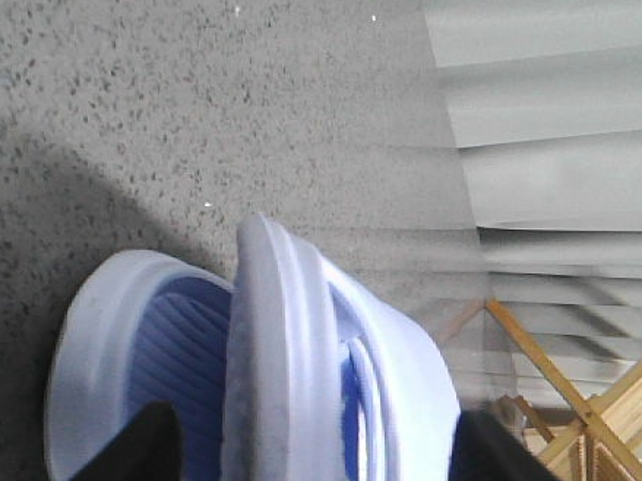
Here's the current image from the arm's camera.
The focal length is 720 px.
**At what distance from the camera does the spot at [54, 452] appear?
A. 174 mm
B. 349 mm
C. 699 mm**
A

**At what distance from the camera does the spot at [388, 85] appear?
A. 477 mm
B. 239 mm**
A

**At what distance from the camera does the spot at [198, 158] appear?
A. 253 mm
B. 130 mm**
A

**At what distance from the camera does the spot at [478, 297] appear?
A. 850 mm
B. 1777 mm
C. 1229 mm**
A

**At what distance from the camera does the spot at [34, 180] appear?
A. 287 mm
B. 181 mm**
B

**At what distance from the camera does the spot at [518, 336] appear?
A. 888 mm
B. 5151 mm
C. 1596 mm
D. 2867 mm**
A

